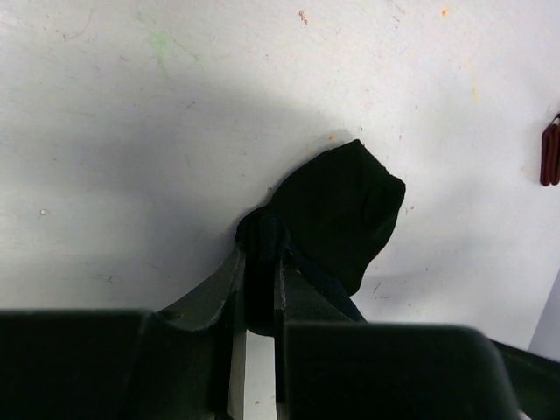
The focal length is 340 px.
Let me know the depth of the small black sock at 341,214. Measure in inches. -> 7 inches
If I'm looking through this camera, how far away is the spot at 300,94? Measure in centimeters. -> 16 centimeters
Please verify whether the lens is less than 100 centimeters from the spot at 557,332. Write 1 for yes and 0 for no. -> 1
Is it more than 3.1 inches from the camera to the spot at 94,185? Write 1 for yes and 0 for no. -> 1
